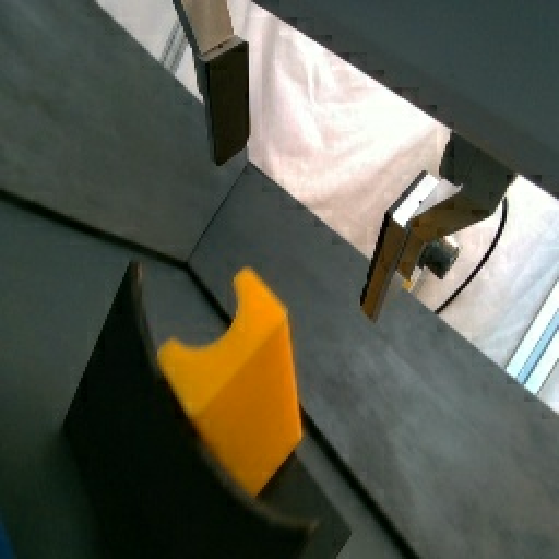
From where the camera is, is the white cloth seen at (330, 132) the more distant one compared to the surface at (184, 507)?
Yep
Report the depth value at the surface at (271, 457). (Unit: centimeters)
That's 18.6 centimeters.
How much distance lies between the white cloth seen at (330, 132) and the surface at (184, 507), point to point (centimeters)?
Looks like 60.2 centimeters.
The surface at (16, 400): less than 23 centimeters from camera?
Yep
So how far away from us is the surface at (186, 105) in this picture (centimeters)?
Roughly 50.2 centimeters.
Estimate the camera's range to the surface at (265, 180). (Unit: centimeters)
It's roughly 58.6 centimeters from the lens.
